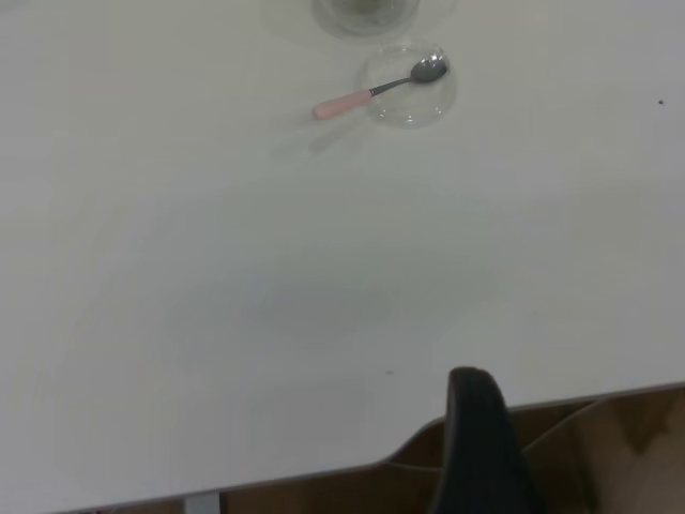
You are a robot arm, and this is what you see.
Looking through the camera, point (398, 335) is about 0.487m away.
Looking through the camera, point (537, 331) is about 0.486m away.
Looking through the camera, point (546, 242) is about 0.516m away.
